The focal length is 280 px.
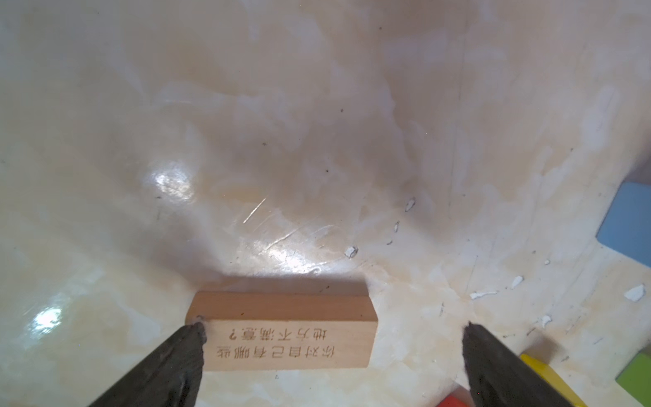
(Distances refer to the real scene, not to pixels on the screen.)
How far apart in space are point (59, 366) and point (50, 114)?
0.10 m

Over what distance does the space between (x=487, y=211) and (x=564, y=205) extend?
39 millimetres

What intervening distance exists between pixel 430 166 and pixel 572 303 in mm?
118

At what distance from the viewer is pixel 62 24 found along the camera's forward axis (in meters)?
0.08

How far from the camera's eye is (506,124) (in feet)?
0.36

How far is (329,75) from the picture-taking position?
0.305 ft

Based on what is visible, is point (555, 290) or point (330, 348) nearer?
point (330, 348)

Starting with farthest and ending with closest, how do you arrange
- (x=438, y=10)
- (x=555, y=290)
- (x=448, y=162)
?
(x=555, y=290), (x=448, y=162), (x=438, y=10)

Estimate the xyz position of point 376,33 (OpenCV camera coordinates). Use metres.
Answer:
(0.017, -0.054, 0.090)

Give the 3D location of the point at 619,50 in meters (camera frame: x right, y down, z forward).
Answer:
(0.115, -0.056, 0.104)

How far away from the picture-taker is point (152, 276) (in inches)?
4.37

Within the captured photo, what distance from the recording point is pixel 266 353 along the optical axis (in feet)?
0.37

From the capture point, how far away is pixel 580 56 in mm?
102

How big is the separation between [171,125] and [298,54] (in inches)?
1.90

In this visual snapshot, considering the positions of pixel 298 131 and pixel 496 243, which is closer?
pixel 298 131

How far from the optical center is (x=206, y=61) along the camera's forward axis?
8.6 cm

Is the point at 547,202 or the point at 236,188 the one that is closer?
the point at 236,188

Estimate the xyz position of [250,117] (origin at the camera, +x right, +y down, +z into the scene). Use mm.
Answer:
(-26, -28, 94)

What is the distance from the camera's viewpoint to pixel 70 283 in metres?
0.11

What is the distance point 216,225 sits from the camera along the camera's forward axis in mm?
107

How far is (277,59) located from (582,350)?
0.731 feet

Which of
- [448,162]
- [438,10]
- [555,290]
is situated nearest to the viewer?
[438,10]
